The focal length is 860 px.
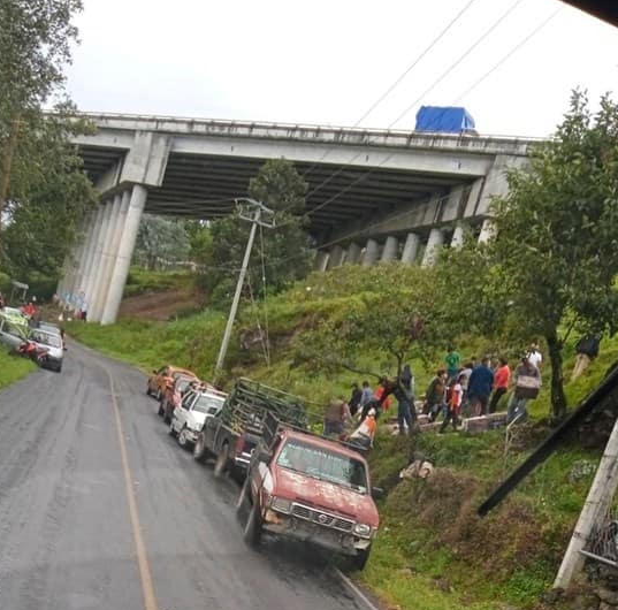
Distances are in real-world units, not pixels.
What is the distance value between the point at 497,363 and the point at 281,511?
1292 centimetres

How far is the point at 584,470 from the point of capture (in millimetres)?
13839

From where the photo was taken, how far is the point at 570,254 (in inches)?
610

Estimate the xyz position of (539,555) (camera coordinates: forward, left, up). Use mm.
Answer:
(11870, -3209, -3489)

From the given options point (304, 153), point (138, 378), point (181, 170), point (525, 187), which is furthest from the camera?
point (181, 170)

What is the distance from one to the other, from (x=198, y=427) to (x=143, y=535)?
11.1m

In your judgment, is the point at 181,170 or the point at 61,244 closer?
the point at 61,244

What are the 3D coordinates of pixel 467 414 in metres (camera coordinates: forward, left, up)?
(20.99, -3.90, -2.70)

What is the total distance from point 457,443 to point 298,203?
146 feet

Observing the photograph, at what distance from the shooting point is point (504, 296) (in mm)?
16618

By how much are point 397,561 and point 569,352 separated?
1143 cm

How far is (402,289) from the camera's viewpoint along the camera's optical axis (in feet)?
67.0

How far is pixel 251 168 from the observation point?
218ft

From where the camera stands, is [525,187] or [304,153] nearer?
[525,187]

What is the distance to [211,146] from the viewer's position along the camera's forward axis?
62.6m

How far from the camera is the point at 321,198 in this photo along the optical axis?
71.7 metres

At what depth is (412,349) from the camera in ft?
65.6

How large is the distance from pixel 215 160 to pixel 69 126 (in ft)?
78.3

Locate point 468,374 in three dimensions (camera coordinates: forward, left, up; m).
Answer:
(21.77, -4.07, -1.77)

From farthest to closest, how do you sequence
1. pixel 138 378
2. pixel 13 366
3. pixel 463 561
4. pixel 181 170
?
1. pixel 181 170
2. pixel 138 378
3. pixel 13 366
4. pixel 463 561

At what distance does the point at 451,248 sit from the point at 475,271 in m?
1.08

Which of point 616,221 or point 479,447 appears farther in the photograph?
point 479,447

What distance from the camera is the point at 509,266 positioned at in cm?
1628
